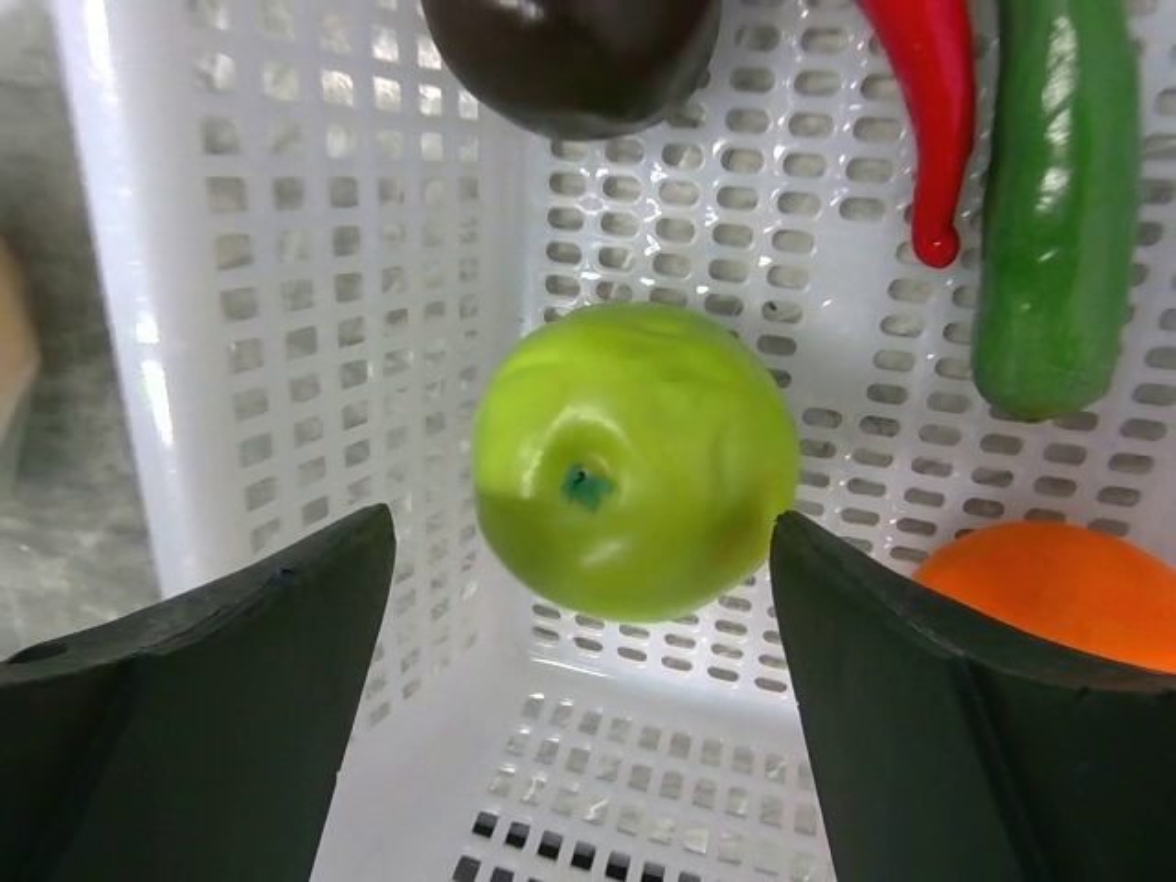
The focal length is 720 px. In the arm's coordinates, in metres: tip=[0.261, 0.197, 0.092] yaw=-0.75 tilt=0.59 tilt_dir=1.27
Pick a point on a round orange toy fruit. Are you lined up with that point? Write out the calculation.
Round orange toy fruit: at (1072, 587)
Going straight down, the gripper lands at: (581, 519)
Gap right in the image ≈ 0.103 m
Gap up in the image ≈ -0.017 m
Image right, in the arm's axes = (cos(yaw), sin(yaw)) = (cos(-0.75), sin(-0.75)) = (0.732, -0.682)
Image up, in the arm's axes = (-sin(yaw), cos(yaw)) = (0.682, 0.732)
Move = gap right * image right + gap up * image up = 0.103 * (0.732, -0.682) + (-0.017) * (0.682, 0.732) = (0.064, -0.083) m
Target = tip + move = (0.261, 0.197) + (0.064, -0.083) = (0.325, 0.114) m
Length of the move = sqrt(0.064^2 + (-0.083)^2) = 0.105 m
Lined up (within 0.02 m)? 0.105 >= 0.02, so no
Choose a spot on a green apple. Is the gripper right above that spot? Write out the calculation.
Green apple: at (638, 454)
Going straight down, the gripper lands at: (581, 519)
Gap right in the image ≈ 0.012 m
Gap up in the image ≈ 0.015 m
Image right, in the arm's axes = (cos(yaw), sin(yaw)) = (cos(-0.75), sin(-0.75)) = (0.732, -0.682)
Image up, in the arm's axes = (-sin(yaw), cos(yaw)) = (0.682, 0.732)
Move = gap right * image right + gap up * image up = 0.012 * (0.732, -0.682) + 0.015 * (0.682, 0.732) = (0.019, 0.003) m
Target = tip + move = (0.261, 0.197) + (0.019, 0.003) = (0.280, 0.200) m
Length of the move = sqrt(0.019^2 + 0.003^2) = 0.019 m
Lined up (within 0.02 m)? 0.019 < 0.02, so yes
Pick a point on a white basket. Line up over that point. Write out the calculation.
White basket: at (333, 239)
Going straight down, the gripper lands at: (581, 519)
Gap right in the image ≈ -0.058 m
Gap up in the image ≈ 0.055 m
Image right, in the arm's axes = (cos(yaw), sin(yaw)) = (cos(-0.75), sin(-0.75)) = (0.732, -0.682)
Image up, in the arm's axes = (-sin(yaw), cos(yaw)) = (0.682, 0.732)
Move = gap right * image right + gap up * image up = -0.058 * (0.732, -0.682) + 0.055 * (0.682, 0.732) = (-0.005, 0.080) m
Target = tip + move = (0.261, 0.197) + (-0.005, 0.080) = (0.256, 0.277) m
Length of the move = sqrt((-0.005)^2 + 0.080^2) = 0.080 m
Already lined up (within 0.02 m)? 0.080 >= 0.02, so no
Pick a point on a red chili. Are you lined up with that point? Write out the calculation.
Red chili: at (925, 35)
Going straight down, the gripper lands at: (581, 519)
Gap right in the image ≈ 0.061 m
Gap up in the image ≈ 0.096 m
Image right, in the arm's axes = (cos(yaw), sin(yaw)) = (cos(-0.75), sin(-0.75)) = (0.732, -0.682)
Image up, in the arm's axes = (-sin(yaw), cos(yaw)) = (0.682, 0.732)
Move = gap right * image right + gap up * image up = 0.061 * (0.732, -0.682) + 0.096 * (0.682, 0.732) = (0.110, 0.029) m
Target = tip + move = (0.261, 0.197) + (0.110, 0.029) = (0.371, 0.226) m
Length of the move = sqrt(0.110^2 + 0.029^2) = 0.114 m
Lined up (within 0.02 m)? 0.114 >= 0.02, so no
